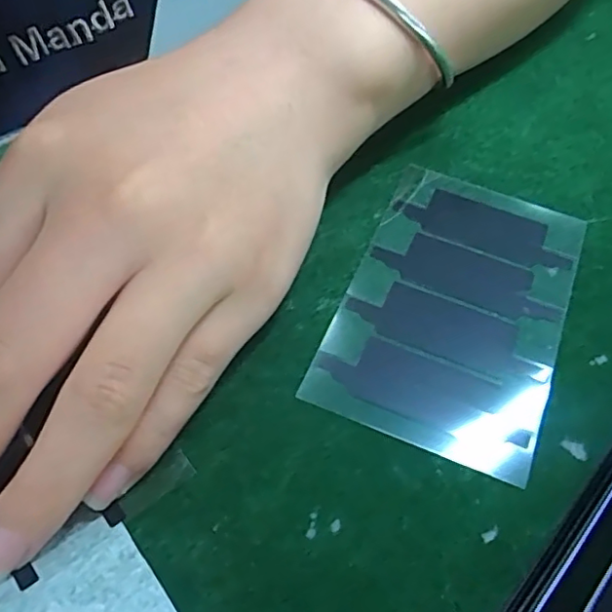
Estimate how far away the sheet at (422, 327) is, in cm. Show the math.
Edges: (505, 194), (408, 443)
Actual span: about 7.7 cm
Span in the image = sqrt((505 - 408)^2 + (443 - 194)^2) = 267 px
Focal length: about 590 px
Distance from the camera = focal length * actual span / span in the image = 590 * 7.7 / 267 = 17.0 cm
